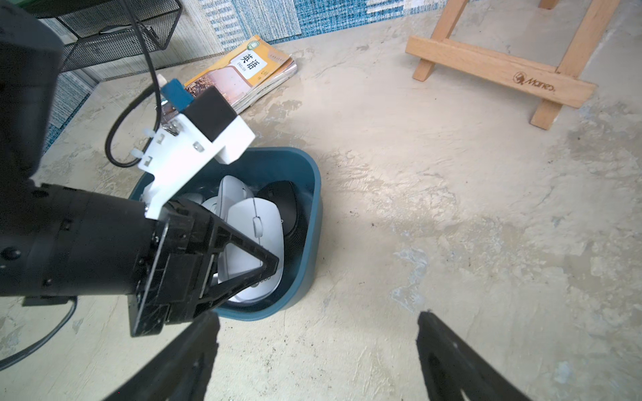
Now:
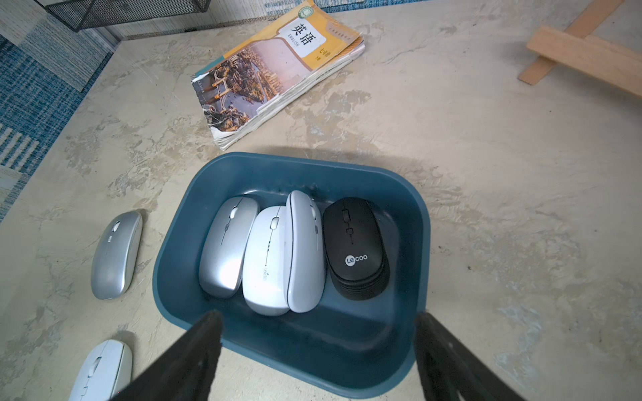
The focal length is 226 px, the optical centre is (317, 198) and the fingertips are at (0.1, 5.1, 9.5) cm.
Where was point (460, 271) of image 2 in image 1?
[366, 228]
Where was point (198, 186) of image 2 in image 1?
[143, 186]
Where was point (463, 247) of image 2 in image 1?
[368, 209]
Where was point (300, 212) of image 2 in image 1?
[229, 192]
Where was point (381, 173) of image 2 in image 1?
[289, 151]
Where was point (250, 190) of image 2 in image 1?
[198, 188]
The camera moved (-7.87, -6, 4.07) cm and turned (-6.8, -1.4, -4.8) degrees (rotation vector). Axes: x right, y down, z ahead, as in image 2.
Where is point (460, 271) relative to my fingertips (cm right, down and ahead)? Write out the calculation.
Match in image 1: (366, 228)
Lens distortion: small
Corrected for the turn = (366, 228) rotated by (6.8, 1.4, 4.8) degrees = (370, 205)
Shift in x = 370 - 460 = -90 px
Pixels from centre = 370 - 317 = 53 px
Depth = (focal length · move right - pixels from centre · move ahead) / shift = (226 · (-7.87) - 53 · 4.07) / (-90) = (-1778.62 - 215.71) / (-90) = -1994.33 / (-90) = 22.2 cm
Right of the camera ≈ 14.1 cm
Down from the camera ≈ 6.7 cm
From the fingertips = (right, down, depth) - fingertips = (14.1, 6.7, 22.2) - (0.1, 5.1, 9.5) = (14.0, 1.6, 12.7) cm
Between the fingers? no
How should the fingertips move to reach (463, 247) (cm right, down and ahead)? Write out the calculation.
Match in image 1: (368, 209)
Lens distortion: small
Corrected for the turn = (368, 209) rotated by (6.8, 1.4, 4.8) degrees = (374, 187)
Shift in x = 374 - 463 = -89 px
Pixels from centre = 374 - 317 = 57 px
Depth = (focal length · move right - pixels from centre · move ahead) / shift = (226 · (-7.87) - 57 · 4.07) / (-89) = (-1778.62 - 231.99) / (-89) = -2010.61 / (-89) = 22.6 cm
Right of the camera ≈ 14.6 cm
Down from the camera ≈ 4.6 cm
From the fingertips = (right, down, depth) - fingertips = (14.6, 4.6, 22.6) - (0.1, 5.1, 9.5) = (14.5, -0.5, 13.1) cm
Between the fingers? no
